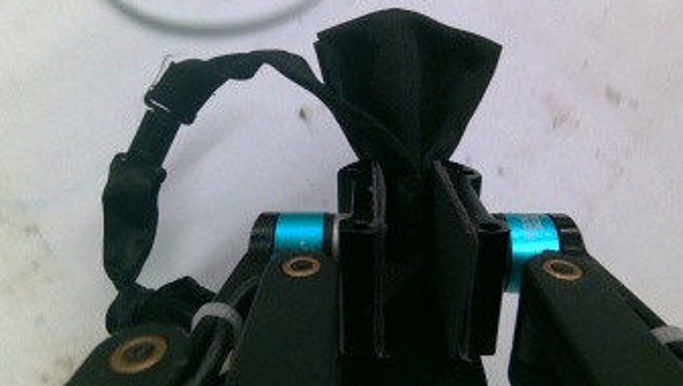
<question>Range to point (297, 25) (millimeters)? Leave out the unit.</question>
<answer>221</answer>
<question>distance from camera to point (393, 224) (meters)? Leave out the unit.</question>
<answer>0.093</answer>
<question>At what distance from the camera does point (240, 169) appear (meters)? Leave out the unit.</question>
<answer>0.186</answer>
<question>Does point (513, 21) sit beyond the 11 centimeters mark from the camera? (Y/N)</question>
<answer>Y</answer>
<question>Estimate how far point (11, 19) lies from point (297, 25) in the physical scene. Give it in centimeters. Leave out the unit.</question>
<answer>14.2</answer>
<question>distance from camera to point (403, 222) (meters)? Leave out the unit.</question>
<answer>0.092</answer>
